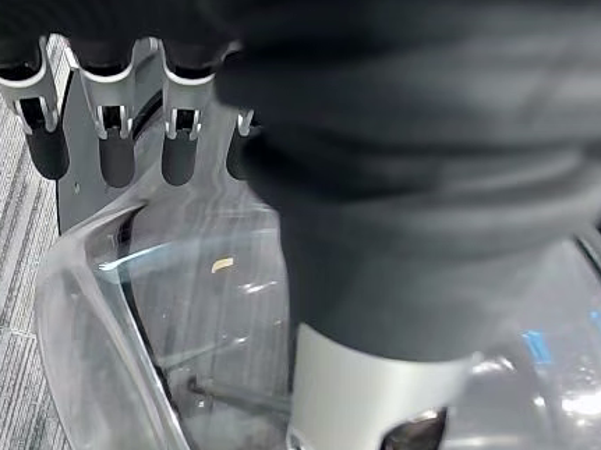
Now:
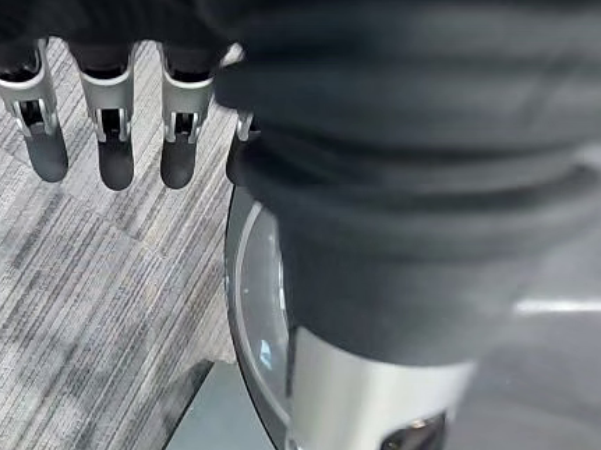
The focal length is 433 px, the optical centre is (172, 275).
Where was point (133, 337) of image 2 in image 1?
[29, 437]
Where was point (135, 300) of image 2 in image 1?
[20, 394]
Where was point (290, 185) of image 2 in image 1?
on the gripper
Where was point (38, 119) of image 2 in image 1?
on the gripper
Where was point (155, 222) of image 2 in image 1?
[18, 302]
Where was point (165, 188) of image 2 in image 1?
[19, 263]
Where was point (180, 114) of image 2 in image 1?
on the gripper
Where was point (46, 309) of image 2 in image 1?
out of view
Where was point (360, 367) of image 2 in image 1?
on the gripper
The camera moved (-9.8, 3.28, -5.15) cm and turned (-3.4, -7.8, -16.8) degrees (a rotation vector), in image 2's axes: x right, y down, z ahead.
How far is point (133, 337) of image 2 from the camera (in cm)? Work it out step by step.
Same point in image 1: (29, 437)
Lens distortion: small
Corrected for the turn = (29, 437) rotated by (3.4, 7.8, 16.8) degrees = (59, 366)
Parallax in x = 59 - 133 = -74 px
Pixels from centre = 59 - 172 = -113 px
Depth = (focal length * move right - pixels from centre * move ahead) / parallax = (433 * (-9.8) - (-113) * (-5.15)) / (-74) = (-4243.4 - 581.95) / (-74) = -4825.35 / (-74) = 65.2 cm
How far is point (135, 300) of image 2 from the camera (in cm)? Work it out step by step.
Same point in image 1: (20, 394)
Lens distortion: small
Corrected for the turn = (20, 394) rotated by (3.4, 7.8, 16.8) degrees = (62, 325)
Parallax in x = 62 - 135 = -73 px
Pixels from centre = 62 - 172 = -110 px
Depth = (focal length * move right - pixels from centre * move ahead) / parallax = (433 * (-9.8) - (-110) * (-5.15)) / (-73) = (-4243.4 - 566.5) / (-73) = -4809.9 / (-73) = 65.9 cm
